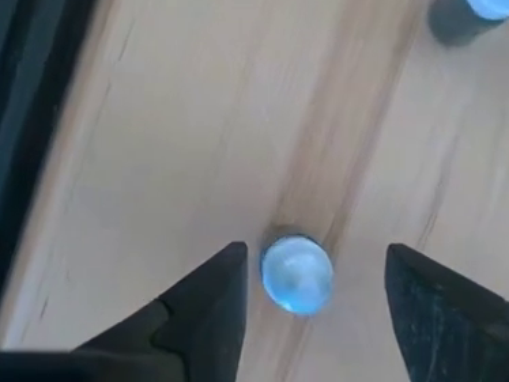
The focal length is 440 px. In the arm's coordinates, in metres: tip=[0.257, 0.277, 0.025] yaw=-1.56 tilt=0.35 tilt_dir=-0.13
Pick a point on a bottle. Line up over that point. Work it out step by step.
Bottle: pixel (294, 258)
Where the gripper would land: (315, 271)
Error right in the picture ≈ -0.005 m
Error up in the picture ≈ 0.003 m
Picture right, in the arm's axes = (cos(yaw), sin(yaw)) = (cos(-1.56), sin(-1.56)) = (0.011, -1.000)
Picture up, in the arm's axes = (-sin(yaw), cos(yaw)) = (1.000, 0.011)
Move = error right * picture right + error up * picture up = -0.005 * (0.011, -1.000) + 0.003 * (1.000, 0.011) = (0.003, 0.005) m
Target = tip + move = (0.257, 0.277) + (0.003, 0.005) = (0.260, 0.282) m
Distance to move = sqrt(0.003^2 + 0.005^2) = 0.006 m
Already lined up (within 0.02 m)? 0.006 < 0.02, so yes
